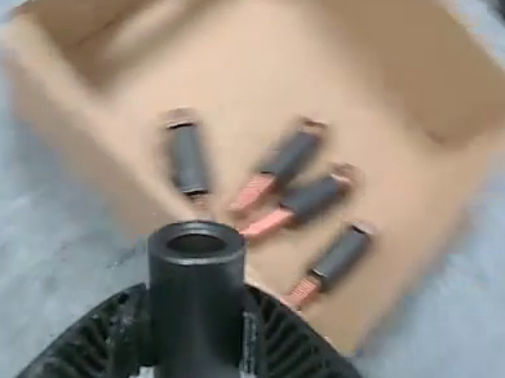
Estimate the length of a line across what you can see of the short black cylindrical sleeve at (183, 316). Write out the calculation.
True span ≈ 2.1 cm
Endpoints: (149, 316), (244, 316)
Span in pixels = 244 - 149 = 95 px
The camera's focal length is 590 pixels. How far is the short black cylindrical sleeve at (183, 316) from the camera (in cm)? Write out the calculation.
Distance = focal length · true span / span in pixels = 590 · 2.1 / 95 = 13.0 cm
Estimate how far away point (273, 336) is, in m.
0.12
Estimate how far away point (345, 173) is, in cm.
33.3
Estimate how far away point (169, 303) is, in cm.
12.2
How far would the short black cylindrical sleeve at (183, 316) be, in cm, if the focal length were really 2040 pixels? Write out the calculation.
Distance = focal length · true span / span in pixels = 2040 · 2.1 / 95 = 45.1 cm
